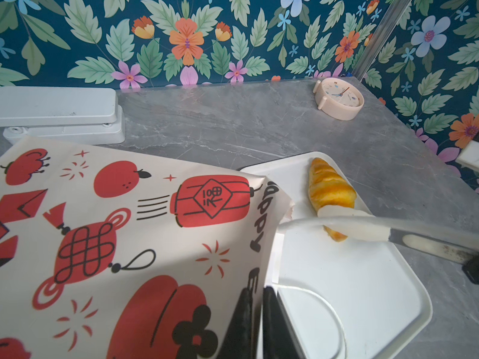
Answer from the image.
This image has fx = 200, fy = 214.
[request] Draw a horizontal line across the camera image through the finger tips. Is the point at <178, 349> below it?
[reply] yes
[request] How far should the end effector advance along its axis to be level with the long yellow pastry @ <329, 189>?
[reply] 21.3 centimeters
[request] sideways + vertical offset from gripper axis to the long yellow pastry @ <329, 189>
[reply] 11.3 centimeters right, 6.0 centimeters down
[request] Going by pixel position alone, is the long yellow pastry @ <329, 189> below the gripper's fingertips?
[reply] no
